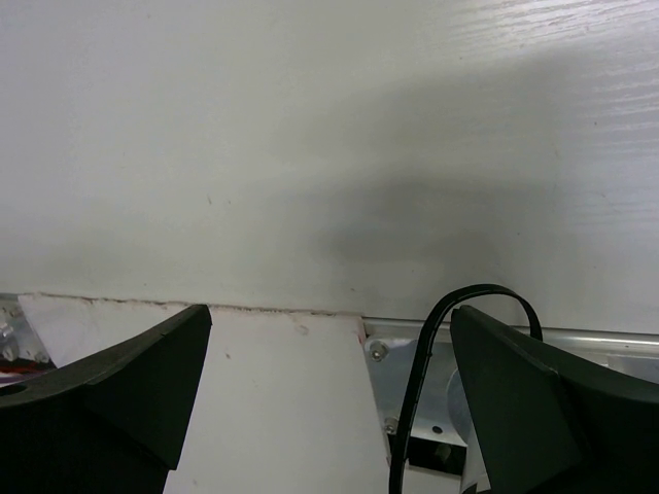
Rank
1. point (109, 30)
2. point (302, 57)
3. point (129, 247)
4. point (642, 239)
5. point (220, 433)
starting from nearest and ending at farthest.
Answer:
1. point (642, 239)
2. point (302, 57)
3. point (109, 30)
4. point (129, 247)
5. point (220, 433)

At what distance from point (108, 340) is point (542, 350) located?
1.346 feet

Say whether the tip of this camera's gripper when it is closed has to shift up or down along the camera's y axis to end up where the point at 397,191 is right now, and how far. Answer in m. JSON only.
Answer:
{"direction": "up", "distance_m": 0.053}

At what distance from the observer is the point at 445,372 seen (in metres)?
0.21

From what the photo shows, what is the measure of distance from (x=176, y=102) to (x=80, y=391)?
22.0cm

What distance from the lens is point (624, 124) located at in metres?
0.16

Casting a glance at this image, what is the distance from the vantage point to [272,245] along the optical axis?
0.868 ft

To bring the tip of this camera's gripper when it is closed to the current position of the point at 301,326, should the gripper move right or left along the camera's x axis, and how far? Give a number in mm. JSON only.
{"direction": "left", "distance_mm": 22}

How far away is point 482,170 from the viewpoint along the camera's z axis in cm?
19.2

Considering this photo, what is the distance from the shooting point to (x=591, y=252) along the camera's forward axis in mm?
186

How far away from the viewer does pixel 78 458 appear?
2.82 inches

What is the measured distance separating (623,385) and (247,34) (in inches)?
8.73

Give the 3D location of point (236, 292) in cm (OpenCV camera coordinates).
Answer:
(-7.4, 3.0, 29.8)

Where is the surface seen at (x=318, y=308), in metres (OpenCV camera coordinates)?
(-0.012, 0.037, 0.271)

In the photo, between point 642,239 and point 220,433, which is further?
point 220,433

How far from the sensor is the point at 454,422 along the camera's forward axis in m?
0.22

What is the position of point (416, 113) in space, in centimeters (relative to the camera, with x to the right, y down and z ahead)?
(3.8, -6.6, 19.4)

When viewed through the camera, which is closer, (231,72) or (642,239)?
(642,239)

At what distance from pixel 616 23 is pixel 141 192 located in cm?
29.2

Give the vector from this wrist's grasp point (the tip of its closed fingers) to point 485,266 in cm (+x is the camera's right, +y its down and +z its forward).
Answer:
(8.0, -1.4, 6.1)

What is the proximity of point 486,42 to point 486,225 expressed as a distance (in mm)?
83

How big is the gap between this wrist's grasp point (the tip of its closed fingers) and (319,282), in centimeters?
11.2

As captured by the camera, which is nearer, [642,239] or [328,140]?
[642,239]

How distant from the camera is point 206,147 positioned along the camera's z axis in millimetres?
255

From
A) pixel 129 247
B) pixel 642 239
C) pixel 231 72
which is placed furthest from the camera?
pixel 129 247

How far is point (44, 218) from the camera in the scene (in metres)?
0.36

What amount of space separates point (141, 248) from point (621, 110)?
0.32m
